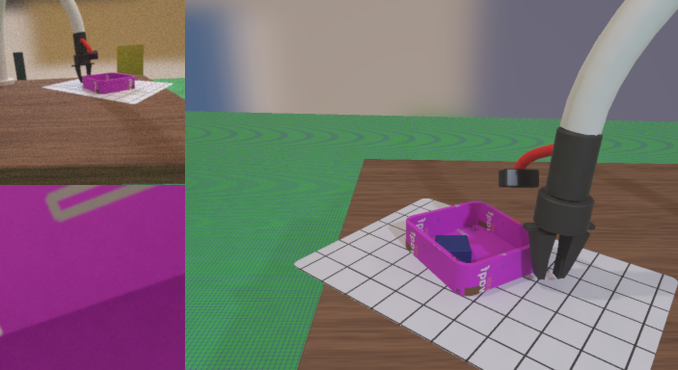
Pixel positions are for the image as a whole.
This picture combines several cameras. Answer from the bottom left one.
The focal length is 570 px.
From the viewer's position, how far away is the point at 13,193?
103 millimetres

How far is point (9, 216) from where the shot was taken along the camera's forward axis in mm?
105

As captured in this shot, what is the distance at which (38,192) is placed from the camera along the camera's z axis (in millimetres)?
103

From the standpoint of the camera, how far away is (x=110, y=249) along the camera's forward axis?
0.343 feet
